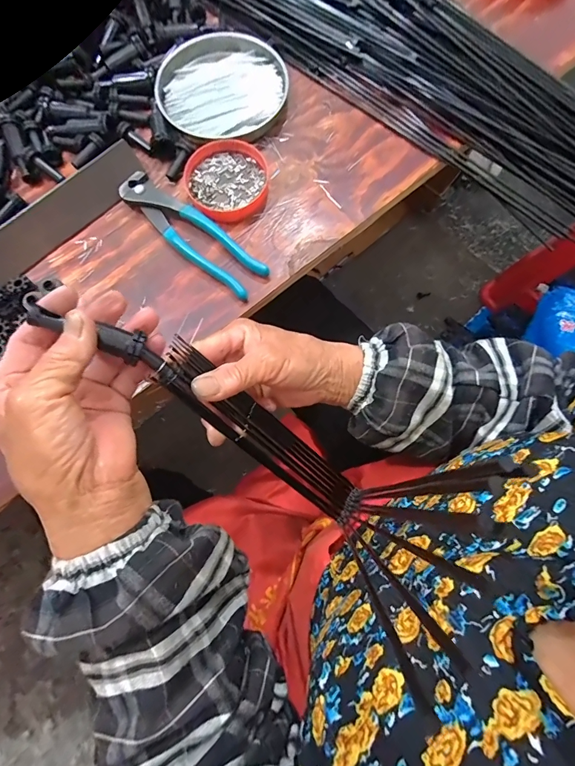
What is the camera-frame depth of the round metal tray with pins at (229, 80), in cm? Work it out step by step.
Edges: (154, 86), (289, 86)
Actual size across the line of sight ≈ 14.1 cm
Size in pixels = 289 - 154 = 135 px
Focal length ≈ 370 px
Distance = focal length · actual size / size in pixels = 370 · 14.1 / 135 = 38.6 cm
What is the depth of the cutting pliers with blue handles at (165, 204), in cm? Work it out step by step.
Edges: (130, 176), (265, 277)
Actual size across the line of sight ≈ 16.0 cm
Size in pixels = √((265 - 130)² + (277 - 176)²) = 169 px
Distance = focal length · actual size / size in pixels = 370 · 16.0 / 169 = 35.0 cm
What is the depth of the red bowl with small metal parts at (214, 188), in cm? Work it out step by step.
Edges: (183, 180), (267, 180)
Actual size across the line of sight ≈ 8.2 cm
Size in pixels = 267 - 183 = 84 px
Distance = focal length · actual size / size in pixels = 370 · 8.2 / 84 = 36.1 cm
